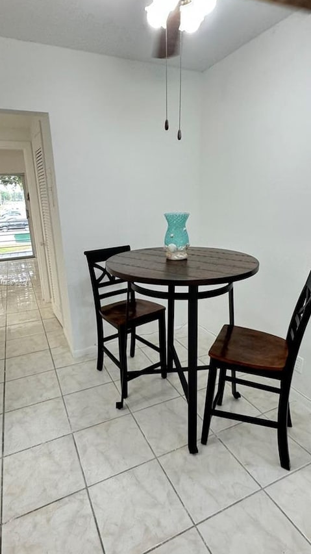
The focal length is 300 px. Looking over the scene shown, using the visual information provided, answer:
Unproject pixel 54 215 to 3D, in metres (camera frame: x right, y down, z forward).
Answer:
(-0.88, -0.53, 2.65)

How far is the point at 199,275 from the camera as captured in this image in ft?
4.91

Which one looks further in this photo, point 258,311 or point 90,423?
point 258,311

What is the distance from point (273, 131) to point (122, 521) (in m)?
2.42

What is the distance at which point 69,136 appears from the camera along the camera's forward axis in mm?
2358

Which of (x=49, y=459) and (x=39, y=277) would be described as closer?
(x=49, y=459)

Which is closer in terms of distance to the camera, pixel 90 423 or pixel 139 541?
pixel 139 541

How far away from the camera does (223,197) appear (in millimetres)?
2693

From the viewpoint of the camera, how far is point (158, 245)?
9.55 ft

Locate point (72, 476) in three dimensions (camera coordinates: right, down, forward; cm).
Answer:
(-44, 105, 157)

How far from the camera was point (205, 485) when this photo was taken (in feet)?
4.95

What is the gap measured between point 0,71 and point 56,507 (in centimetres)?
262

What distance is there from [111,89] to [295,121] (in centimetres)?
142

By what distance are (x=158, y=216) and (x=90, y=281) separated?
867mm

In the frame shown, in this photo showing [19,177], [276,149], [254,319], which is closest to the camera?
[276,149]

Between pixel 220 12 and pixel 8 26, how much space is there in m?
1.30

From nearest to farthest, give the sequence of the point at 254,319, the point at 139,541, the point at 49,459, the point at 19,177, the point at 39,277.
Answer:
the point at 139,541 → the point at 49,459 → the point at 254,319 → the point at 39,277 → the point at 19,177

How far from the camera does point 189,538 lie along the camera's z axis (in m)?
1.28

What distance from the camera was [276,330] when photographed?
7.46ft

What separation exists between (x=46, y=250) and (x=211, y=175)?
2125 millimetres

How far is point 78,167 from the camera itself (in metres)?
2.43

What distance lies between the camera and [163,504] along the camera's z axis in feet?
4.66

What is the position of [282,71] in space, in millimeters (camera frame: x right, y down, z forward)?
(810, -1312, 1984)
